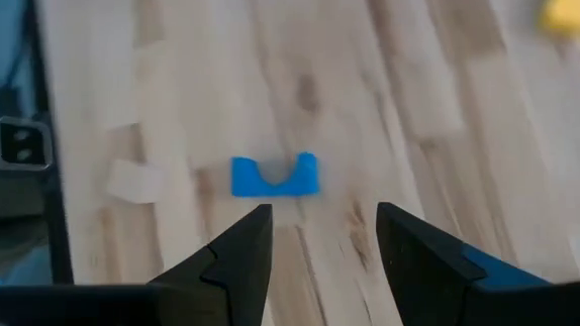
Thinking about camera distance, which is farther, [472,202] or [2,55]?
[2,55]

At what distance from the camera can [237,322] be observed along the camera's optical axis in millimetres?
67

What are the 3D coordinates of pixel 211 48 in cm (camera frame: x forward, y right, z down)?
(29.4, -7.0, -10.3)

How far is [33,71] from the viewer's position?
338 millimetres

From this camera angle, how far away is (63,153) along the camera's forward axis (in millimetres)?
320

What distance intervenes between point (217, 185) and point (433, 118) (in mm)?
182

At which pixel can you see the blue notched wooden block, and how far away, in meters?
(275, 190), 0.261 meters

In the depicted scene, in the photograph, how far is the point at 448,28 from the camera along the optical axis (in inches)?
9.85

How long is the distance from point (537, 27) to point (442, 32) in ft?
0.217

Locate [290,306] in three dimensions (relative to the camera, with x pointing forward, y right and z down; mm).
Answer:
(259, 1, 113)

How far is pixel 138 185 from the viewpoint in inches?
11.73

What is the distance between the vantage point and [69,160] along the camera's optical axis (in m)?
0.318

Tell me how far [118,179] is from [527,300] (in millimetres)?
321

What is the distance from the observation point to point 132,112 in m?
0.307

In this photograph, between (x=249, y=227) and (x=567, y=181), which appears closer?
(x=249, y=227)

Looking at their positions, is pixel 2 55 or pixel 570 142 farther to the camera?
pixel 2 55

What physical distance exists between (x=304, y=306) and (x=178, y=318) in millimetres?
235

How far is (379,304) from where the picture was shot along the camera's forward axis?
0.244 m
